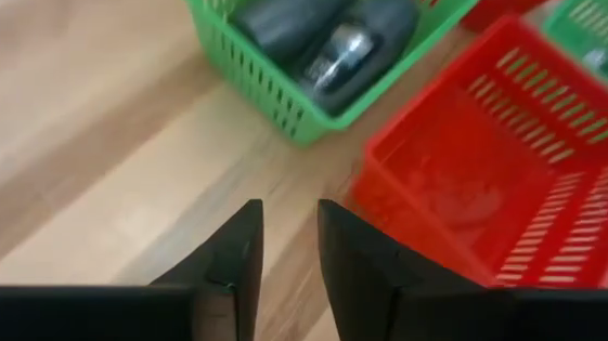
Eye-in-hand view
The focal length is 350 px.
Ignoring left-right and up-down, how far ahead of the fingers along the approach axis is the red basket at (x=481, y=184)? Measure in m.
0.110
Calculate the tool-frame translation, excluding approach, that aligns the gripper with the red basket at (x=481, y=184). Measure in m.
right: 0.131, then down: 0.040
